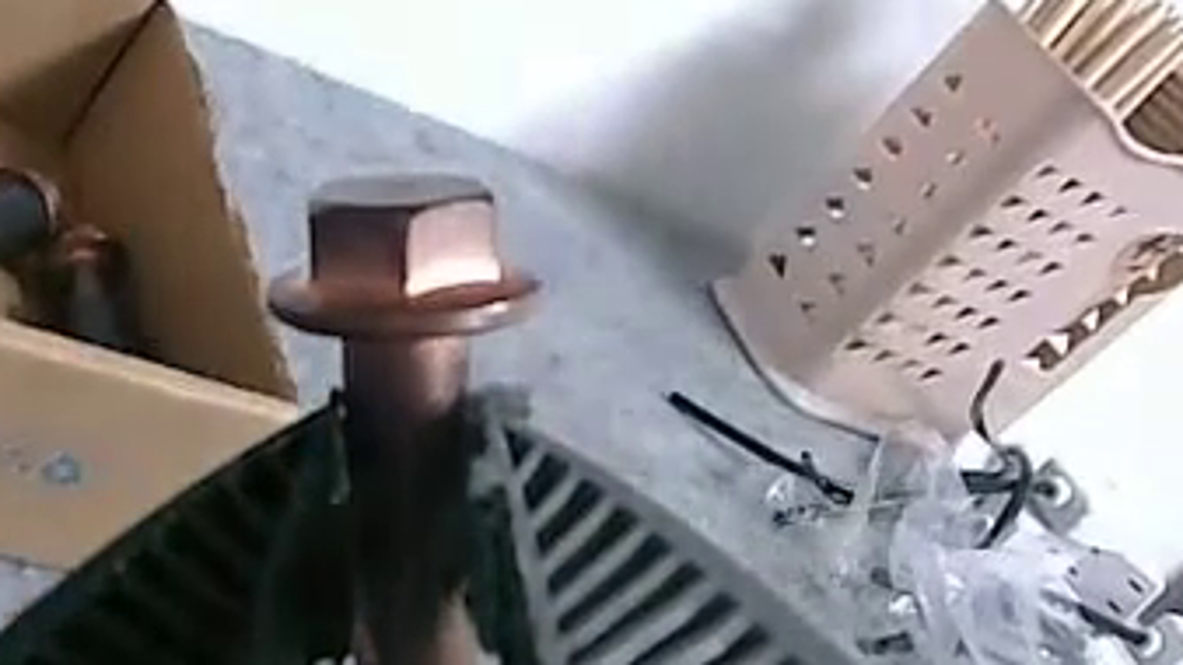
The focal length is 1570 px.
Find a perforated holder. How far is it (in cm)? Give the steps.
Location: (999, 225)
Endpoints: (819, 416), (1116, 119)
Size in the image = √((1116 - 819)² + (416 - 119)²) = 420 px
Physical size ≈ 15.3 cm
Distance from the camera = focal length × physical size / size in the image = 1570 × 15.3 / 420 = 57.2 cm
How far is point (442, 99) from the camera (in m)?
0.58
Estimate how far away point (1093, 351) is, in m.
0.65
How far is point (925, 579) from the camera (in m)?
0.48
